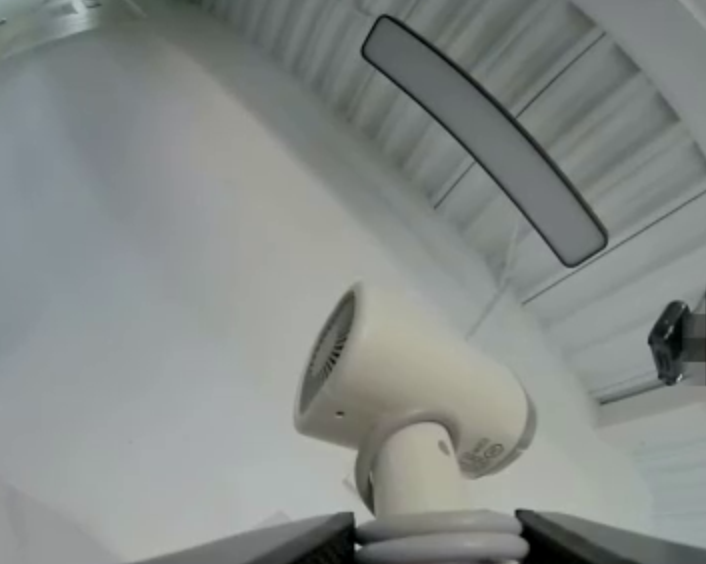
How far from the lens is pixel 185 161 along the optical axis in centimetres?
129.6

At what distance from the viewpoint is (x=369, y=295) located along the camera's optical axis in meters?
0.11

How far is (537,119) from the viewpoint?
1220 mm

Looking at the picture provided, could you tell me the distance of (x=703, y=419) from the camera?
34.08 inches

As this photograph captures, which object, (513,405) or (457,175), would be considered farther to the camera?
(457,175)

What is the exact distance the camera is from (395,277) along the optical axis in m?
1.32

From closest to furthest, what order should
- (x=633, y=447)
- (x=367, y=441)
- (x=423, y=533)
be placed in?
(x=423, y=533) → (x=367, y=441) → (x=633, y=447)

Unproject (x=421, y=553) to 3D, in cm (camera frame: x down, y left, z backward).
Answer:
(6.6, -1.3, -5.4)

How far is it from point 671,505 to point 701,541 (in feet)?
2.43

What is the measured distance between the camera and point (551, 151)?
123.0 centimetres

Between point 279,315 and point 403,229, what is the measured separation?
2.636ft

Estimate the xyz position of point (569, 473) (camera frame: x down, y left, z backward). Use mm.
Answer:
(895, -1023, -1012)

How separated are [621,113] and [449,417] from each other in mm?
1577

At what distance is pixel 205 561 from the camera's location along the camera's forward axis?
49 millimetres

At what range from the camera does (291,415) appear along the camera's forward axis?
833 millimetres

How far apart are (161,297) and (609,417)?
229.4 cm

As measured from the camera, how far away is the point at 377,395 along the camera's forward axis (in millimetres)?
97

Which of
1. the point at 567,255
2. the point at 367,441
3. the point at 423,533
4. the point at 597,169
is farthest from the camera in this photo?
the point at 597,169

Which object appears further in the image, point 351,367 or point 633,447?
point 633,447

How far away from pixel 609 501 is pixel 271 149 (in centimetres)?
261.6

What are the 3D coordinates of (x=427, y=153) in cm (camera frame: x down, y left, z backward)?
(-74.8, -38.6, -171.4)

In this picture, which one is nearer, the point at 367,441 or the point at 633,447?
the point at 367,441

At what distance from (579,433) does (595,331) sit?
1.988 feet
